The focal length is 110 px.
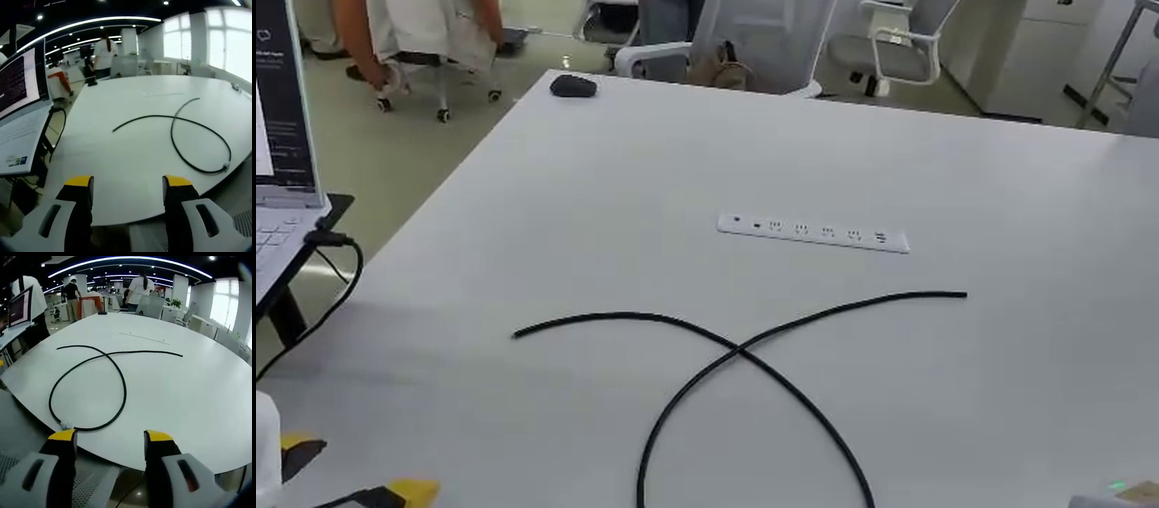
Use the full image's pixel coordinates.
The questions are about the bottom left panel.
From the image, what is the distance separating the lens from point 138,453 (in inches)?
7.54

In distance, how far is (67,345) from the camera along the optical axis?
46.7 cm

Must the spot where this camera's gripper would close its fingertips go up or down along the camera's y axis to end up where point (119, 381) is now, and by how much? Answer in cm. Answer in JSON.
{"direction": "up", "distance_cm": 6.5}

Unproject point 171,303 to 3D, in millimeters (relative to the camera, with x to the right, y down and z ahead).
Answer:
(1444, -2350, 2541)

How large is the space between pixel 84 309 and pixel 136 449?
9.434ft

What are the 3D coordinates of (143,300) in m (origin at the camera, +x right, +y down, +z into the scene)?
(0.287, -1.184, 1.275)

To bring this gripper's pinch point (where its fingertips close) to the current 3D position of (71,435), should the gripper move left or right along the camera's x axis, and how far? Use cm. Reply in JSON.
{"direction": "left", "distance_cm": 3.9}

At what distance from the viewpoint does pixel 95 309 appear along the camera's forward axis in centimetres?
222.1

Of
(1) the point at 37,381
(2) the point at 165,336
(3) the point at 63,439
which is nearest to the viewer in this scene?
(3) the point at 63,439

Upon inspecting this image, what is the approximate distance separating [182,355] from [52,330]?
12.702ft

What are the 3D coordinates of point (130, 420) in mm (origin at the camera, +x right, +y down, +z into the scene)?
(13, 89, 243)

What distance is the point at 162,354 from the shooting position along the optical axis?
45.9 cm

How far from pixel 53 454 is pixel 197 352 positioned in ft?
2.334

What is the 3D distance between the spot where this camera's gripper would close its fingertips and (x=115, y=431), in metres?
0.108

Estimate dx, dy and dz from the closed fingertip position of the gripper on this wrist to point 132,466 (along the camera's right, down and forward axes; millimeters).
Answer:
(28, 103, 46)

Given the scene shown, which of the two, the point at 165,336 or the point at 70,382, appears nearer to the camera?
the point at 70,382

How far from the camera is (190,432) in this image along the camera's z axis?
8.95 inches

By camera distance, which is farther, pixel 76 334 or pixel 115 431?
pixel 76 334

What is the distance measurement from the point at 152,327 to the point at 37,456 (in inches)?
33.67

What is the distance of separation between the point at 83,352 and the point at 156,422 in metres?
0.380

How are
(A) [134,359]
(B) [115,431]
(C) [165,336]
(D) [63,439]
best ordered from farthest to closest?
1. (C) [165,336]
2. (A) [134,359]
3. (B) [115,431]
4. (D) [63,439]

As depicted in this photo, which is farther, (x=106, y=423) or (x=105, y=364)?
(x=105, y=364)

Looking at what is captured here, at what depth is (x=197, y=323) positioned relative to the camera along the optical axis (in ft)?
7.468

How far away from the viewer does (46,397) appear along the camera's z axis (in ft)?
0.846

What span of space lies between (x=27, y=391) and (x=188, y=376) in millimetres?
579

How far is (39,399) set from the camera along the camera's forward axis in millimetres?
250

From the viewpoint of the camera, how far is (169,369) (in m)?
0.393
